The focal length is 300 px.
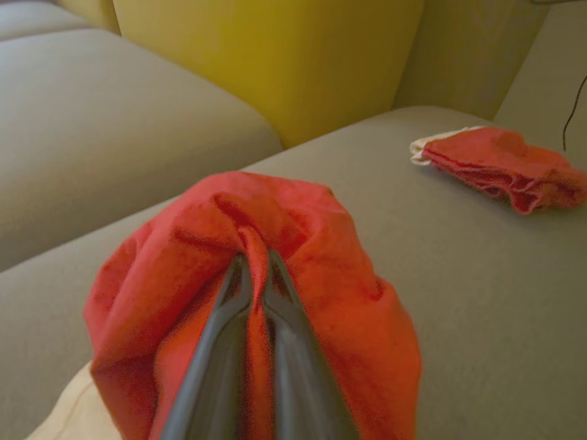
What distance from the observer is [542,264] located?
0.31 m

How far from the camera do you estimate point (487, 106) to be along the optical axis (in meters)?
0.73

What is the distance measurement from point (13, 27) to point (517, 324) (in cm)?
180.4

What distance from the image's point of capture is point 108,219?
0.42 meters

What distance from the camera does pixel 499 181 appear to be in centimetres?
34.1

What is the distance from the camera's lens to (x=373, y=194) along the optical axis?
363 mm

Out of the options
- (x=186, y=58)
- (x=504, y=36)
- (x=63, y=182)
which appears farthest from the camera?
(x=186, y=58)

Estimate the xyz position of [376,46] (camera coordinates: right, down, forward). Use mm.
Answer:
(160, -337, 611)

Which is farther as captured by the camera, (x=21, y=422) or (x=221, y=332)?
(x=21, y=422)

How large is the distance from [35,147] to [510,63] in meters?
0.92

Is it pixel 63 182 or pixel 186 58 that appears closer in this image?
pixel 63 182

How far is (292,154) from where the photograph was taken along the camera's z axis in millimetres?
445

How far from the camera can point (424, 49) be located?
69.5cm

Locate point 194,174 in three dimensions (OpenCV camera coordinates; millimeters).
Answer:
(-171, -79, 502)

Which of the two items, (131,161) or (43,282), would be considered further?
(131,161)

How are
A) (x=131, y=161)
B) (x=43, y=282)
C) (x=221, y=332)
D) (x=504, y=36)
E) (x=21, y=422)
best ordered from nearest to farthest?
(x=221, y=332) < (x=21, y=422) < (x=43, y=282) < (x=131, y=161) < (x=504, y=36)

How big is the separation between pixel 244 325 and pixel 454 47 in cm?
77.3

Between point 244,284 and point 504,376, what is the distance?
238 mm

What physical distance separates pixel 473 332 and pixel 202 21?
0.82 meters

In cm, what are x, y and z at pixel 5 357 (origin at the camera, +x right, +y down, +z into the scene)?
(-21.5, 10.4, 18.8)

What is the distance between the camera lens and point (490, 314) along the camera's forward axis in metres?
0.26

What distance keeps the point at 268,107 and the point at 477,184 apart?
1.476 ft

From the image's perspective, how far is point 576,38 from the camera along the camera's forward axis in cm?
65.3
